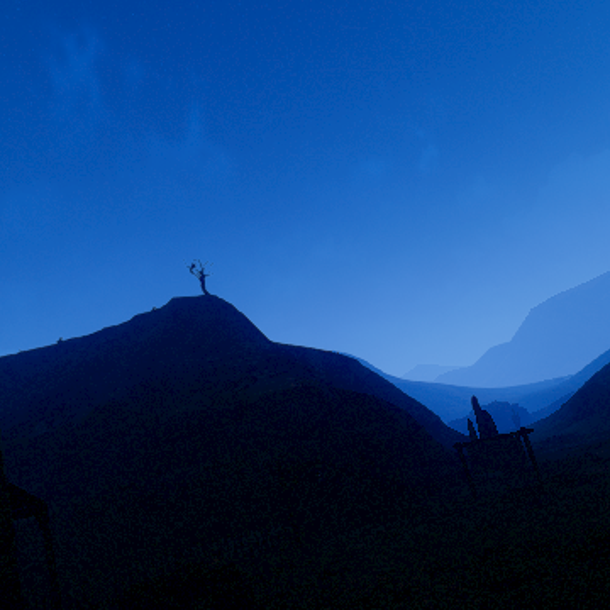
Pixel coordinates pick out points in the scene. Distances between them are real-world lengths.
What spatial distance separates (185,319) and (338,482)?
32.3 meters

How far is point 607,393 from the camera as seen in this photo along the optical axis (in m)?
47.3

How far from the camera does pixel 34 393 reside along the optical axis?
42.2 m

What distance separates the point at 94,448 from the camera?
93.6 feet

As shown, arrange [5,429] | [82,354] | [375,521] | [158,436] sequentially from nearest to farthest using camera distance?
1. [375,521]
2. [158,436]
3. [5,429]
4. [82,354]

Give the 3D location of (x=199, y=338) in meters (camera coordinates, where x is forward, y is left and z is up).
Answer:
(47.04, 9.33, -2.91)

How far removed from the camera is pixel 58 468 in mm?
28839

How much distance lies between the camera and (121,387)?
41748mm

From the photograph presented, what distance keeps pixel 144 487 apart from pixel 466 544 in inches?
563

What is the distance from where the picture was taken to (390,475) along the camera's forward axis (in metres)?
23.7

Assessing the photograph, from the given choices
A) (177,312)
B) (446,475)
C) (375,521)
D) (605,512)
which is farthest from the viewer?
(177,312)

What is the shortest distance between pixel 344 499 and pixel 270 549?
4.34 m

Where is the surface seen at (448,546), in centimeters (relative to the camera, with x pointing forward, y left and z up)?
(1364, -367, -620)

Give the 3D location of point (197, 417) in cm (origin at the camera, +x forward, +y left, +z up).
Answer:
(2840, 579, -603)

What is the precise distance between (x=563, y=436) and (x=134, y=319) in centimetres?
3922

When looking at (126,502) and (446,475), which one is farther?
(446,475)

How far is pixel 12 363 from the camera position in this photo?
172ft

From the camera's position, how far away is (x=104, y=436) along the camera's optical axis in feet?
95.6

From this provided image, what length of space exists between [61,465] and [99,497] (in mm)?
7974

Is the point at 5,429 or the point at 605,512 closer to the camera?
the point at 605,512

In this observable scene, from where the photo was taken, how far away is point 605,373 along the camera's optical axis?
181 ft

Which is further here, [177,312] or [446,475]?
[177,312]

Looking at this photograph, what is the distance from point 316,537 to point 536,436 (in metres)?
39.2
